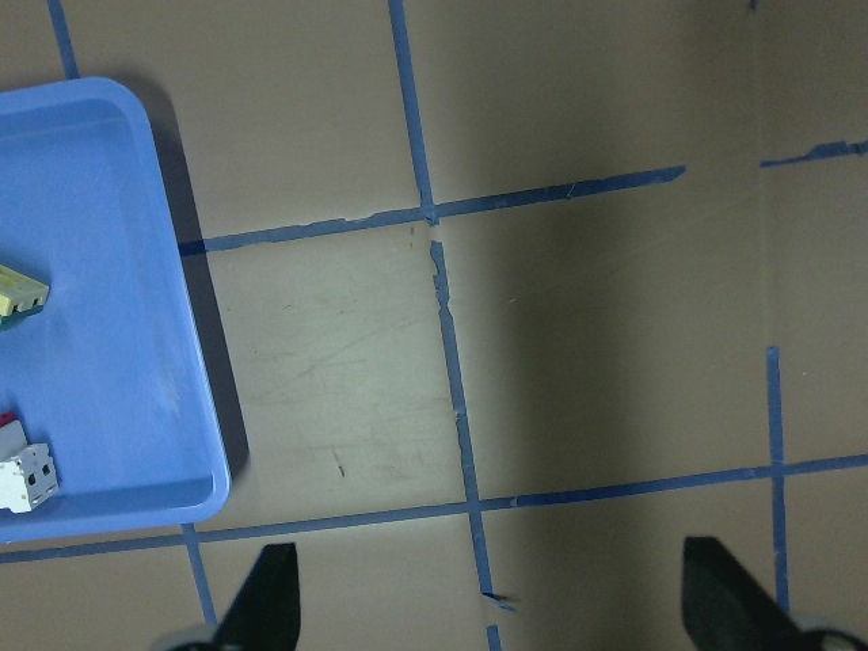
- How far in front of the end effector tip, along its axis, is the blue tray @ (x=103, y=380), in millimetres? Digits only.
= 338
- Tell me if the blue tray @ (x=103, y=380) is further right than the fingers.
= No
